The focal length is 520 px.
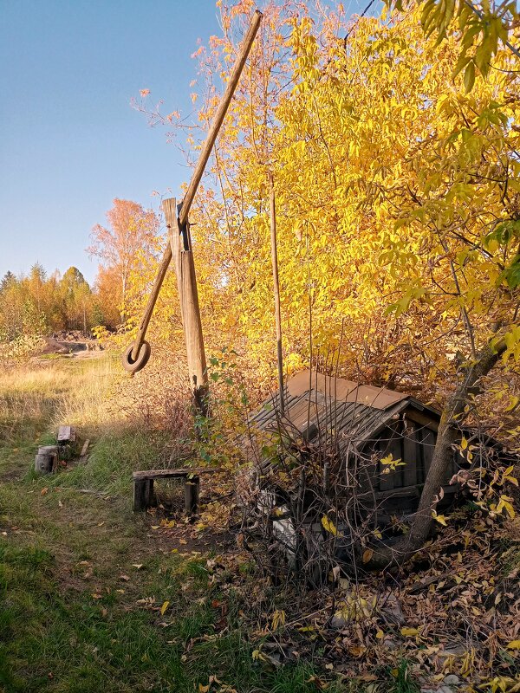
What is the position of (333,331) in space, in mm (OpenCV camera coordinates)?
(741, -153, 5211)

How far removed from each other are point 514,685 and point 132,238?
35.1 metres

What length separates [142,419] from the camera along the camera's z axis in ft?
27.2

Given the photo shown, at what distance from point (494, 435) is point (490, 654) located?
1863 mm

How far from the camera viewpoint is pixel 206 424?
16.5 feet

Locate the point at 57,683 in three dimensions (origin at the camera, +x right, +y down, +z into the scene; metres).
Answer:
(-1.23, 2.04, 3.12)

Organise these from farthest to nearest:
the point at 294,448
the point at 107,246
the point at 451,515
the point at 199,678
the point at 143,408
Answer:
the point at 107,246 → the point at 143,408 → the point at 451,515 → the point at 294,448 → the point at 199,678

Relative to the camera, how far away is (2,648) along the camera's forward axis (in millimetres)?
3254

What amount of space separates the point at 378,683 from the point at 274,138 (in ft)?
23.6

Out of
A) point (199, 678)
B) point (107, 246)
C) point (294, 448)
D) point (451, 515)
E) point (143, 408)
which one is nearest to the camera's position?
point (199, 678)

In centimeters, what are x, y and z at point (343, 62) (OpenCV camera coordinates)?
(93, -315, 571)

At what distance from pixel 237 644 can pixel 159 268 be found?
3857mm

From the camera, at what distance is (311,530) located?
405 cm

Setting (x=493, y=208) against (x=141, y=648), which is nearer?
(x=141, y=648)

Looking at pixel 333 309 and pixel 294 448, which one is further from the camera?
pixel 333 309

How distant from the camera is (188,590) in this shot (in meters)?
4.33

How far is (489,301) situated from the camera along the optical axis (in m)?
4.12

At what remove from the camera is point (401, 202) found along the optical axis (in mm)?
4883

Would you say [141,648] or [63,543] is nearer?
[141,648]

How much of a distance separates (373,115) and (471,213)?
68.6 inches

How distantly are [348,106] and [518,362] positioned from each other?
8.84ft

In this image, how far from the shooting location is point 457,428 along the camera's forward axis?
4.55 meters

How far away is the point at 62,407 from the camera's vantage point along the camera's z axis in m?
10.9
